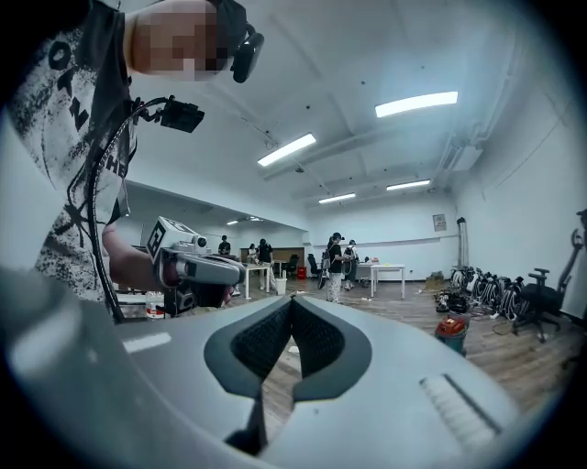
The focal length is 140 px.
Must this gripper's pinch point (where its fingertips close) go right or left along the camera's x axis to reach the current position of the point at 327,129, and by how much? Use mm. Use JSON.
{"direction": "right", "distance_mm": 729}

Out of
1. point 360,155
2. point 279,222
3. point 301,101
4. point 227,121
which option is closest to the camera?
point 301,101

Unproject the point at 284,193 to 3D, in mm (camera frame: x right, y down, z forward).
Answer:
(-295, -1325, 4852)

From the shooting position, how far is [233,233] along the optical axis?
249.08 inches

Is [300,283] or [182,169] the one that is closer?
[182,169]

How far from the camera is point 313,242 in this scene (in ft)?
19.47

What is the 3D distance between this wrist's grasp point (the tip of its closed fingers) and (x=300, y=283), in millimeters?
4933

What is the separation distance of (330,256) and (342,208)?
3190 mm

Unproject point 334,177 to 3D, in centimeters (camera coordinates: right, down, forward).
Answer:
(126.5, -164.8, 402.4)

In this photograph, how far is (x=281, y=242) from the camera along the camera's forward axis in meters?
6.55

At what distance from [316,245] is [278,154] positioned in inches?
167.87

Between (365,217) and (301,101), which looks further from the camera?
(365,217)

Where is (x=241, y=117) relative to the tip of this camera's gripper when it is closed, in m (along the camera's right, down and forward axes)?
(-0.736, -1.695, 1.513)

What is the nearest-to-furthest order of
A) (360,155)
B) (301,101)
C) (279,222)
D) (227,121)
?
1. (301,101)
2. (227,121)
3. (360,155)
4. (279,222)

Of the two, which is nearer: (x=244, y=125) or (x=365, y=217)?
(x=244, y=125)

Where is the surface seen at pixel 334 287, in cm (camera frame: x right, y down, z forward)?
(82.0, 112.4, 259.9)

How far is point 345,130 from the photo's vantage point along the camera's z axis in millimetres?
2438

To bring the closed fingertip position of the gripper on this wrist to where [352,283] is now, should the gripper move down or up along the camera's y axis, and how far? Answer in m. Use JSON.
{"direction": "down", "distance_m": 1.673}

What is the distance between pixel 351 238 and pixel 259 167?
13.245ft

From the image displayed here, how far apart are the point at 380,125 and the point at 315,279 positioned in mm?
5199

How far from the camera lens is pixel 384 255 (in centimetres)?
427.8

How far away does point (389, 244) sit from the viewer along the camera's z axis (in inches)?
166.19

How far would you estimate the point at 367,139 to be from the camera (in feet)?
7.85

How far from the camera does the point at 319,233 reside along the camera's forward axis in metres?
5.80

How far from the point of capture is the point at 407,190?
373.1 centimetres

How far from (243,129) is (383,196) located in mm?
4787

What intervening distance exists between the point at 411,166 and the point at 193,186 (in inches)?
217.49
